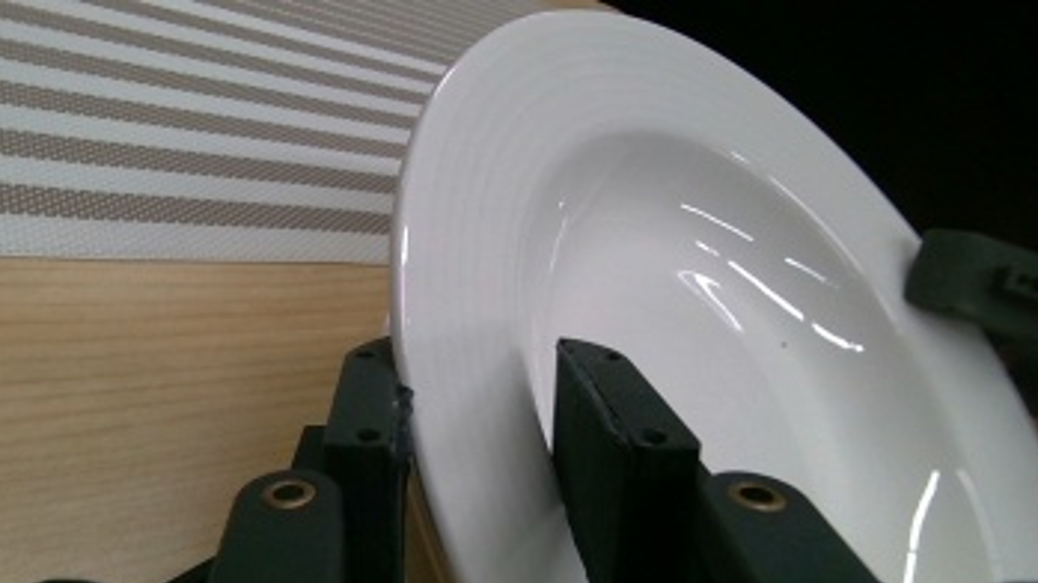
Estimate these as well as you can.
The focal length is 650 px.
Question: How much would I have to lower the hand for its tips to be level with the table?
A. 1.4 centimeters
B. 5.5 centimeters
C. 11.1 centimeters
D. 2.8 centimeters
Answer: B. 5.5 centimeters

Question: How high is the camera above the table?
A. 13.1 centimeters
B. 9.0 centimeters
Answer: A. 13.1 centimeters

